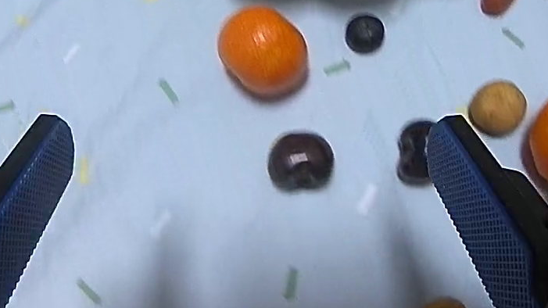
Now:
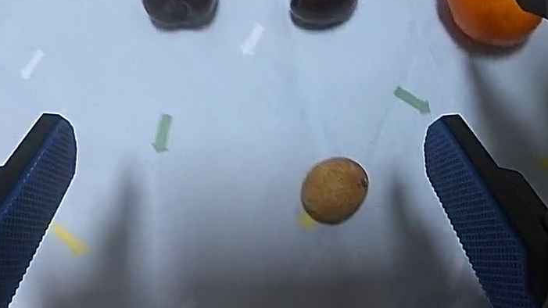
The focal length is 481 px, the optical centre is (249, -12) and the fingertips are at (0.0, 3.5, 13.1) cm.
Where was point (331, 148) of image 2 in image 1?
[437, 289]
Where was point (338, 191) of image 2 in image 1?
out of view
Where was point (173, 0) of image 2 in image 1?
[298, 172]
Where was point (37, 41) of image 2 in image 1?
[163, 201]
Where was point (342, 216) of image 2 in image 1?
out of view
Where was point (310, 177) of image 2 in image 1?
out of view
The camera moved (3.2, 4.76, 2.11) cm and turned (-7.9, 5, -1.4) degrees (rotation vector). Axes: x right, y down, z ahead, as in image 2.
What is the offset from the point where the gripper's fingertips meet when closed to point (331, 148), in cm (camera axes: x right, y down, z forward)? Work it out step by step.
In image 1: (437, 289)
Lens distortion: too large to triangulate
Depth by eye ≈ 17.0 cm
Right of the camera ≈ 3.0 cm
Down from the camera ≈ 5.9 cm
Offset = (right, down, depth) - fingertips = (3.0, 5.9, 17.0) - (0.0, 3.5, 13.1) = (3.0, 2.4, 3.9) cm
Is that point where the fingertips would close? no
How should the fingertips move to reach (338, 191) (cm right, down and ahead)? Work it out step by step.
In image 1: out of view, so can't triangulate
Depth by eye ≈ 14.8 cm
Right of the camera ≈ 3.0 cm
Down from the camera ≈ 6.7 cm
Offset = (right, down, depth) - fingertips = (3.0, 6.7, 14.8) - (0.0, 3.5, 13.1) = (3.0, 3.2, 1.7) cm
Is that point where the fingertips would close? no
